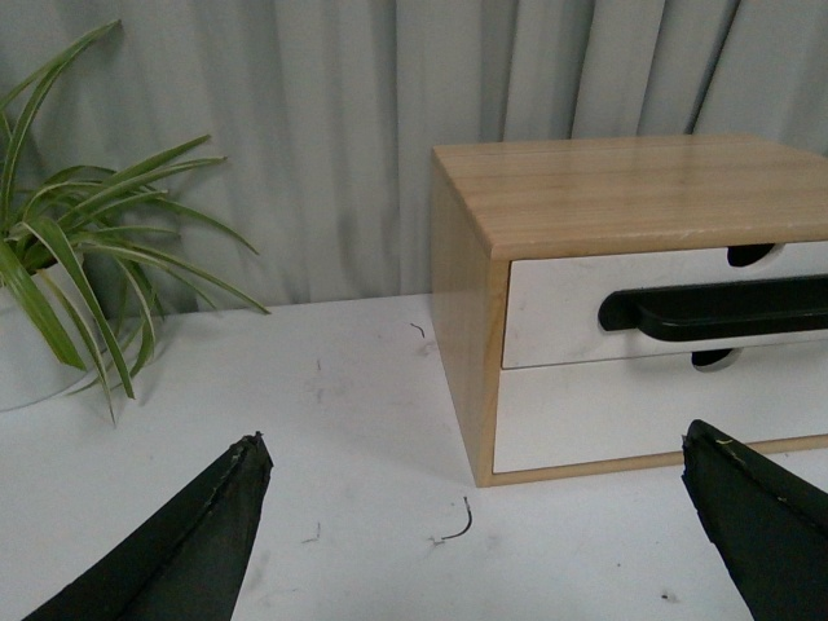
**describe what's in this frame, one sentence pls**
A wooden cabinet with two white drawers sits on a marked white surface near a potted plant, with a grey curtain behind and dark gripper fingers at the bottom edge.

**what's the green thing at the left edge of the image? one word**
Plant

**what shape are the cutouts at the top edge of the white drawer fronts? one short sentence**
They are roughly half-circles.

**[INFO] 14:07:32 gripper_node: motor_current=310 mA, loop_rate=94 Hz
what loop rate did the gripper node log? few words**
94 Hz

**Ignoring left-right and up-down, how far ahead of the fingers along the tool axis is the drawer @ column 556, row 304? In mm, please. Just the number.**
206

